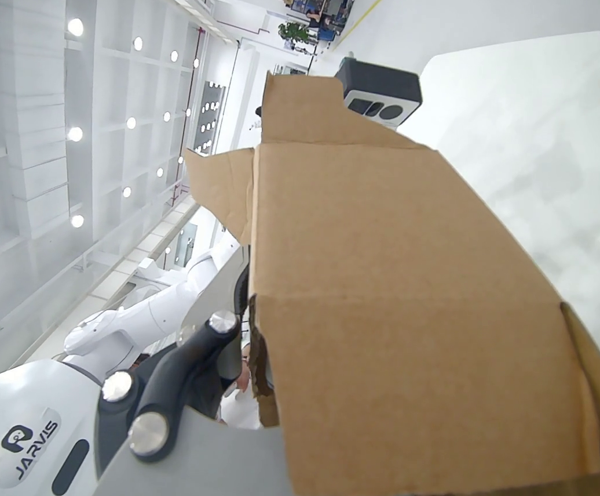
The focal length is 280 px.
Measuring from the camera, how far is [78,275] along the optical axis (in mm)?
4612

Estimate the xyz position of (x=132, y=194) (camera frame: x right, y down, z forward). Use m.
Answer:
(-3.620, -1.162, 5.525)

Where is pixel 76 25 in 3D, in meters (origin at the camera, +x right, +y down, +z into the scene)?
(-3.224, -3.256, 3.330)

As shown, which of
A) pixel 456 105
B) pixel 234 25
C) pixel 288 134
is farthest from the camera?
pixel 234 25

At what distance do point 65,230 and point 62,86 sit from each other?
227.7 centimetres

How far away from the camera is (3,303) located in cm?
343.0

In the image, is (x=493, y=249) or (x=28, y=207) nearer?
(x=493, y=249)

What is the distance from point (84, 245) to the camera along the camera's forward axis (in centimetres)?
470.0

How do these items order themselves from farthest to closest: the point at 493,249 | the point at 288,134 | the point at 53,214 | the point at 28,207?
the point at 53,214, the point at 28,207, the point at 288,134, the point at 493,249

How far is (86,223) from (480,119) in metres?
5.91

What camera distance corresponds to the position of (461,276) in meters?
0.07

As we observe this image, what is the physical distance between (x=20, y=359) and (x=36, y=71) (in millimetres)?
4142

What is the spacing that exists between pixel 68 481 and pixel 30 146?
4.95 meters

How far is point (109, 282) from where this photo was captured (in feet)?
16.71

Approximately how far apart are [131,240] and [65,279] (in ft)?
5.53

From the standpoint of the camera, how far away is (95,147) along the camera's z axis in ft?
13.47

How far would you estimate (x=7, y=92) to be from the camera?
9.443 feet

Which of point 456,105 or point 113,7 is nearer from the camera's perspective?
point 456,105

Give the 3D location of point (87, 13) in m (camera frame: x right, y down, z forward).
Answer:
(-3.049, -3.410, 3.312)

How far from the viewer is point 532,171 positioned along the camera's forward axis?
269mm

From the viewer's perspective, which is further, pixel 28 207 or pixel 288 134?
pixel 28 207

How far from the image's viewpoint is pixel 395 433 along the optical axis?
5.0 centimetres

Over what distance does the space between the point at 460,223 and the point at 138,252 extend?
22.142 ft
